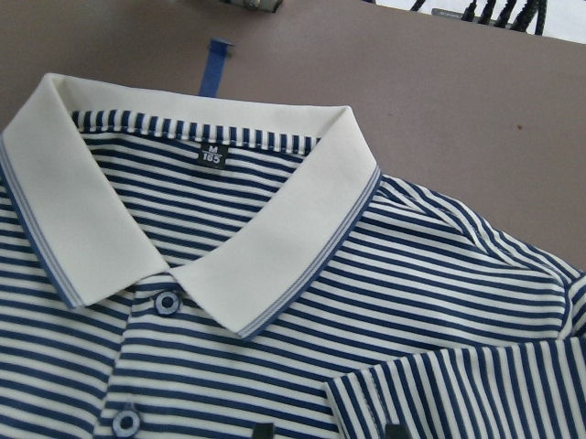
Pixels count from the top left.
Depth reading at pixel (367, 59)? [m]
0.260
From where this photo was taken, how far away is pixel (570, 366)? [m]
0.194
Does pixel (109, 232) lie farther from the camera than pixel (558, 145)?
No
